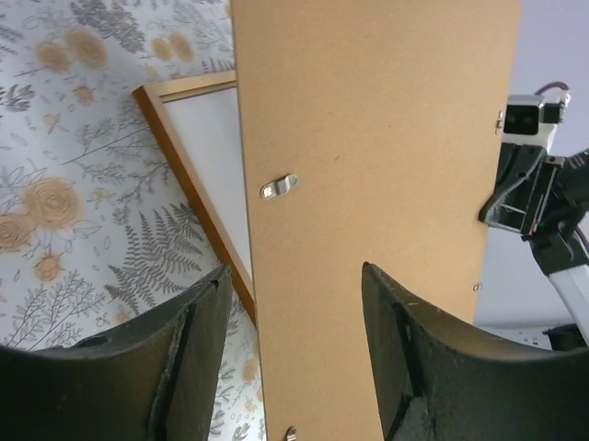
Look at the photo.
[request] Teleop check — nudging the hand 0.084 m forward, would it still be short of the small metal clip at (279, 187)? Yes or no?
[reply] No.
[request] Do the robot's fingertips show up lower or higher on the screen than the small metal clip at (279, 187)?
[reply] Lower.
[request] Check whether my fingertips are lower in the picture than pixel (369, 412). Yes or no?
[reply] No.
